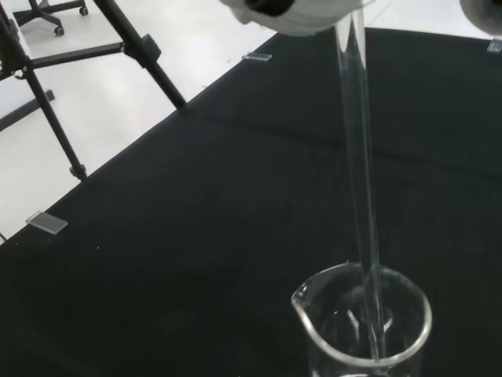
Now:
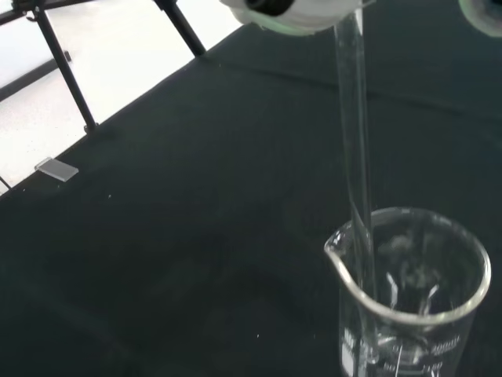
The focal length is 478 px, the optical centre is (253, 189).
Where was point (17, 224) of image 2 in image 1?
[11, 278]
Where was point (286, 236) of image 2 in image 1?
[263, 282]
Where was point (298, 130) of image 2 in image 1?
[273, 179]
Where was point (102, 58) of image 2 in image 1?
[85, 97]
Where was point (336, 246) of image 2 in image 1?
[301, 298]
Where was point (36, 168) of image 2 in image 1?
[27, 222]
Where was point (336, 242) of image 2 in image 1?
[301, 294]
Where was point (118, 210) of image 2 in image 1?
[106, 261]
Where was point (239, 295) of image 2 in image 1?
[221, 340]
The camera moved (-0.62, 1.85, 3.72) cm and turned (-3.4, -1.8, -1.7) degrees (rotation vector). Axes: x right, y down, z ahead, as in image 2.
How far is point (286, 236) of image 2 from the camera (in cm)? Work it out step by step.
Match in image 1: (263, 282)
Lens distortion: small
With the camera's turn undone = (263, 282) rotated by (3.4, 1.8, 1.7) degrees = (276, 253)
Parallax in y = 253 - 236 = 17 px
Pixels from centre = 253 - 189 = 64 px
Depth = (focal length * move down - pixels from centre * move ahead) / parallax = (478 * 1.85 - 64 * 3.72) / 17 = (884.3 - 238.08) / 17 = 646.22 / 17 = 38.0 cm
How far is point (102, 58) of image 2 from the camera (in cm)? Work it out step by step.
Match in image 1: (85, 97)
Lens distortion: small
With the camera's turn undone = (85, 97) rotated by (3.4, 1.8, 1.7) degrees = (103, 64)
Parallax in y = 64 - 58 = 6 px, too small to triangulate
Depth ≈ 231.4 cm
